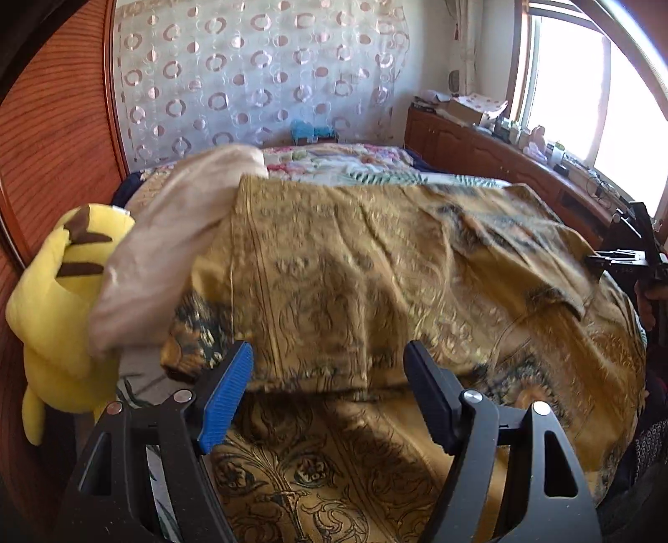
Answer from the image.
- Pixel (186, 372) — depth?
- ~11.4 cm
- camera to pixel (342, 117) longer than camera to pixel (177, 359)? Answer yes or no.
- Yes
- distance from camera to pixel (253, 447)?
- ~10.7 cm
- I want the one farther from the camera, pixel (455, 165) or pixel (396, 440).
- Pixel (455, 165)
- How much distance separates the camera from pixel (168, 273)?
- ~16.3 cm
- Q: distance between pixel (177, 359) and pixel (455, 165)?
- ~202.0 cm
